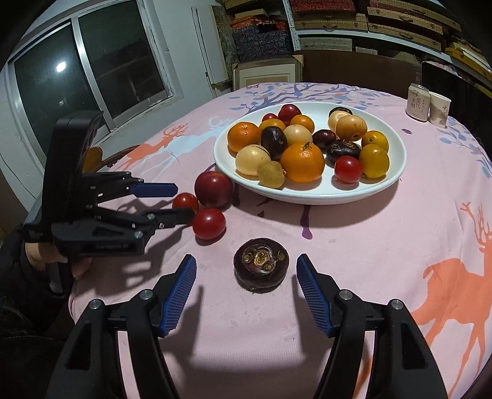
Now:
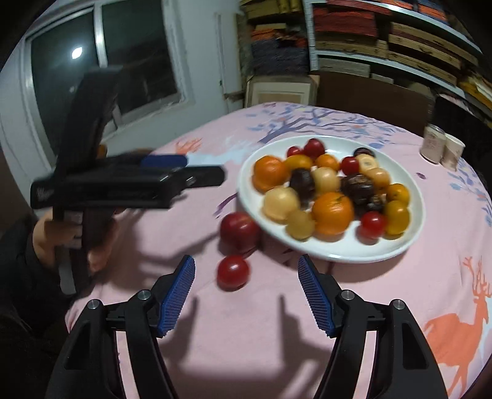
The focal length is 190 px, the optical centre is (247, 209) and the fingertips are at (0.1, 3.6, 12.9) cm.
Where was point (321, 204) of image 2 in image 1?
[289, 153]
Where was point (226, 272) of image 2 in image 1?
[200, 224]
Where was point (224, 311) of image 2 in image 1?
[202, 265]
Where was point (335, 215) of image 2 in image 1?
[304, 161]
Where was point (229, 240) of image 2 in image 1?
[203, 196]
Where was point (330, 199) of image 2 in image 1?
[296, 147]
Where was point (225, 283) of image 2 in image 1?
[201, 236]
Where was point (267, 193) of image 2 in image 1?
[238, 152]
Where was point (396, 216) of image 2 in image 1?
[373, 159]
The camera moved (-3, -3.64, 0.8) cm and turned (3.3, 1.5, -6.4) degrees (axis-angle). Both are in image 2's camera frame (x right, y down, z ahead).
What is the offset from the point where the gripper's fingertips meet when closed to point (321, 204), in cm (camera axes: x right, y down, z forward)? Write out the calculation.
In image 1: (289, 153)
Lens distortion: too large to triangulate
Depth ~ 17.6 cm
Right of the camera ~ 7.3 cm
Down from the camera ~ -0.4 cm
From the fingertips = (right, down, depth) - fingertips = (7.3, -0.4, 17.6) - (0.1, 3.6, 12.9) = (7.2, -4.0, 4.7) cm
If I closed now, would that point be between the fingertips? no
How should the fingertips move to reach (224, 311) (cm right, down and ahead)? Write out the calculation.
In image 1: (202, 265)
Lens distortion: too large to triangulate
Depth ~ 14.8 cm
Right of the camera ~ -2.0 cm
Down from the camera ~ 9.0 cm
From the fingertips = (right, down, depth) - fingertips = (-2.0, 9.0, 14.8) - (0.1, 3.6, 12.9) = (-2.1, 5.4, 1.9) cm
If I closed now, would that point be between the fingertips? no
